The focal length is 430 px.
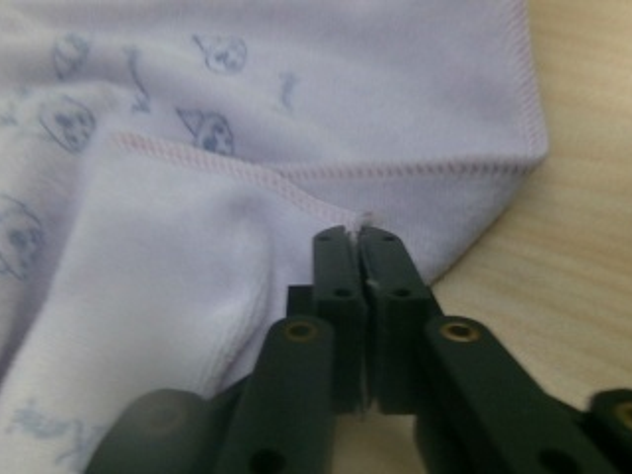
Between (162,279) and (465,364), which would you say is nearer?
(465,364)

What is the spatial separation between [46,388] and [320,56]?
0.142 meters

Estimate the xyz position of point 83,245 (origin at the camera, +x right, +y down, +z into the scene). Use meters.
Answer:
(-0.072, 0.003, 0.132)

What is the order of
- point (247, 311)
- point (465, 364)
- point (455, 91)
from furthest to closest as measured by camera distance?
point (455, 91) → point (247, 311) → point (465, 364)

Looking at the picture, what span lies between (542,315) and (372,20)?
12.4 centimetres

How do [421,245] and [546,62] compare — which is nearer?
[421,245]

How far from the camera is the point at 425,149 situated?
0.133m

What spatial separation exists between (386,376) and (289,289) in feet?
0.086

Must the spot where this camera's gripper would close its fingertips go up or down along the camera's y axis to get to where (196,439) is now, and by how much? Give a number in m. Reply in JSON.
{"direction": "down", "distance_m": 0.019}

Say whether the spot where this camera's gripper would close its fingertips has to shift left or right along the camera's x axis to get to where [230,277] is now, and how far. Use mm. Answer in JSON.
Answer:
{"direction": "left", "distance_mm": 32}

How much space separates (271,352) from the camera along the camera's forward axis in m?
0.066

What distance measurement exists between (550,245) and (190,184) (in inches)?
4.43

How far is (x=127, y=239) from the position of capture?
131mm

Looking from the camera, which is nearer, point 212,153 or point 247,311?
point 247,311

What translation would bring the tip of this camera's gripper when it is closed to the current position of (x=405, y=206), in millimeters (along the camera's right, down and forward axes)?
(16, -15, 7)

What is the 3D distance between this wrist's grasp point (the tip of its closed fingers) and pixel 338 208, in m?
0.022

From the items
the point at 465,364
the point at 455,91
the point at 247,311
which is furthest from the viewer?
the point at 455,91

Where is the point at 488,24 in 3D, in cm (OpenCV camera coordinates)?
(6.1, -7.5, 15.1)

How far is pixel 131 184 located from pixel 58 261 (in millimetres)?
35

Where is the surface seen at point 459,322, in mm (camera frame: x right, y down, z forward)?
(24, 14, 72)

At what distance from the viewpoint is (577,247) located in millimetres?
122

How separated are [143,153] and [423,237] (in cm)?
10.7

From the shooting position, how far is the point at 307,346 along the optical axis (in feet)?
0.223

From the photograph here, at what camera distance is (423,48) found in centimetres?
16.0

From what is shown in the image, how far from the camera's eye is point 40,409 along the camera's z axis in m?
0.098

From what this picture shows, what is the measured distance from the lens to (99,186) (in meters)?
0.149

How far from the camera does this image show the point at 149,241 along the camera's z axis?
13.0 centimetres
